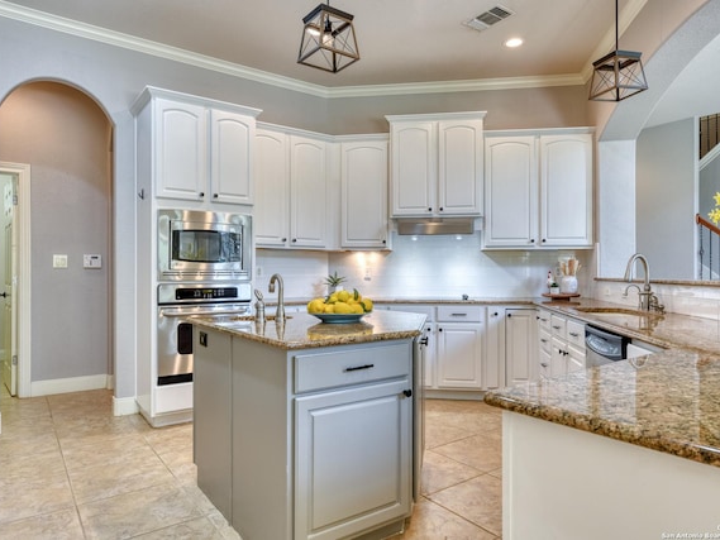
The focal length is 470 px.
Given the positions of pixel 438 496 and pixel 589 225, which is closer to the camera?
pixel 438 496

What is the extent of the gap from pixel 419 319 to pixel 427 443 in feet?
3.81

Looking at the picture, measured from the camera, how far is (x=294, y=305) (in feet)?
13.7

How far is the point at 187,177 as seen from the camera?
11.8 feet

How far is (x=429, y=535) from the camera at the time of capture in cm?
206

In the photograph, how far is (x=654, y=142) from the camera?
219 inches

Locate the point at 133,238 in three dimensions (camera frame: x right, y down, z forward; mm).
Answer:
(-1808, -253, 3807)

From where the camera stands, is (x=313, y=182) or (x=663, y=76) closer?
(x=663, y=76)

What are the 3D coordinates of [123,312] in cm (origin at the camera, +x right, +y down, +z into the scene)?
(-186, 34, 375)

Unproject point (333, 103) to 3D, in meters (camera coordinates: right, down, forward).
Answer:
(-0.28, -1.75, 4.97)

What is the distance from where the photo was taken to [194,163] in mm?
3631

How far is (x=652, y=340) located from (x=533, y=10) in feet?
8.60

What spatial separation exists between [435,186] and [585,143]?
1404mm

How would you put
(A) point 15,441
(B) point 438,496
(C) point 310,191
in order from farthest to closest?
(C) point 310,191
(A) point 15,441
(B) point 438,496

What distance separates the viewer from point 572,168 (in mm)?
4297

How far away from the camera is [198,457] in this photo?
2475mm

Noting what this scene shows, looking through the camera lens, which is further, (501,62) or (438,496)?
(501,62)

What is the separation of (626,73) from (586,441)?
343cm

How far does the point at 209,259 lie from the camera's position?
3663 mm

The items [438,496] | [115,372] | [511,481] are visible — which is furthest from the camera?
[115,372]

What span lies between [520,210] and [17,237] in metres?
4.55

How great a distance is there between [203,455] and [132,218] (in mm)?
2200

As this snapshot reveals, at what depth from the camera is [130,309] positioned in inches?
149
